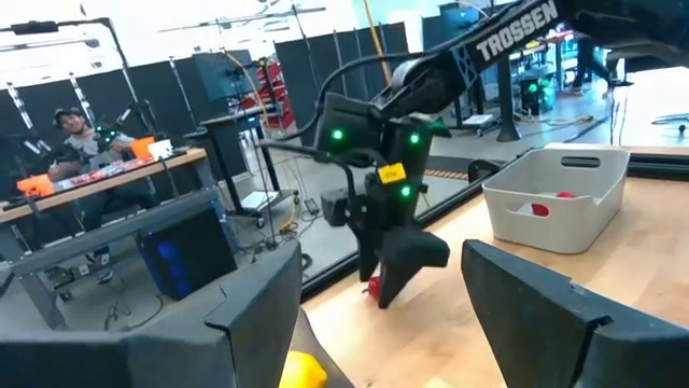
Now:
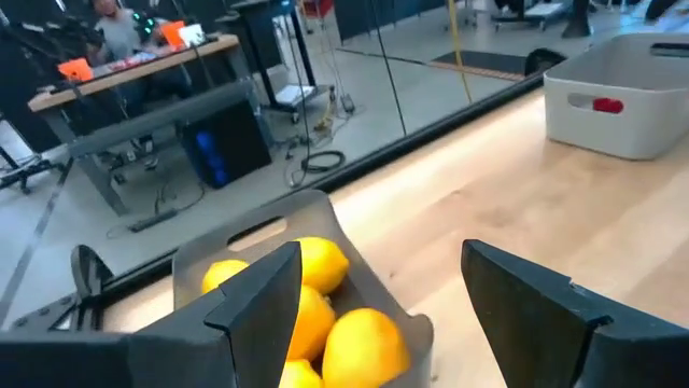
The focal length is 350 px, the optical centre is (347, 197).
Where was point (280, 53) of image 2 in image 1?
[245, 162]
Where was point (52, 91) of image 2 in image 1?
[5, 207]
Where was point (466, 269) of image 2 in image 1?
on the gripper
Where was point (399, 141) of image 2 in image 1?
hidden
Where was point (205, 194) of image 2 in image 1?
[163, 307]
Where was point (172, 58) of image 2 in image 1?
[139, 171]
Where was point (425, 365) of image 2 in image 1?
out of view
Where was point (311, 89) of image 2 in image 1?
[276, 195]
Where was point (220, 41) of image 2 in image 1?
[188, 154]
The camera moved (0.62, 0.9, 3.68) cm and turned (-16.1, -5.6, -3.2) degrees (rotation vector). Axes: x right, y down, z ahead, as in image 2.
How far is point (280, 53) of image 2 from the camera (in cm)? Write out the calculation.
Match in image 1: (245, 162)
Lens distortion: small
With the camera's turn undone = (245, 162) rotated by (16.1, 5.6, 3.2) degrees = (280, 54)
Disparity in y = 54 − 53 = 1 px, too small to triangulate
Depth ≈ 372.8 cm
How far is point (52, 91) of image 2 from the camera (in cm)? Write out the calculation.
Match in image 1: (5, 207)
Lens distortion: small
With the camera's turn undone = (5, 207) rotated by (16.1, 5.6, 3.2) degrees = (58, 92)
Disparity in x = 58 − 52 = 6 px, too small to triangulate
Depth ≈ 211.1 cm
